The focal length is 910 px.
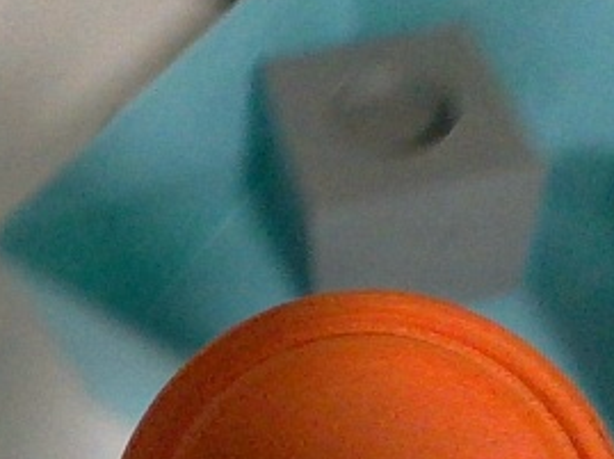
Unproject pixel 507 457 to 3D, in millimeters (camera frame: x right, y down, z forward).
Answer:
(17, 19, 77)

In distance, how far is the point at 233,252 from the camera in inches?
16.37

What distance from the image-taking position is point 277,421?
77mm

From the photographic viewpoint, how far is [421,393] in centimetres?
7.8

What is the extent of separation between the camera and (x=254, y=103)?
0.408 meters

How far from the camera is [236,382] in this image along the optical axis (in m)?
0.078

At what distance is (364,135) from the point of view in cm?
34.8

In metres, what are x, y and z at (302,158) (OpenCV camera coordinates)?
(-0.002, -0.026, 0.341)

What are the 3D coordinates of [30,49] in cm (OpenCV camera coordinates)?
(-15.7, -10.2, 51.3)

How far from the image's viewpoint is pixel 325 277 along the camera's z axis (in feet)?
1.157

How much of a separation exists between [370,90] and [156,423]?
299 millimetres

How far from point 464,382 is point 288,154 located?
26.9cm

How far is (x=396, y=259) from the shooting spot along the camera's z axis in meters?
0.353

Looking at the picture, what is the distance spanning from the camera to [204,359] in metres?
0.078
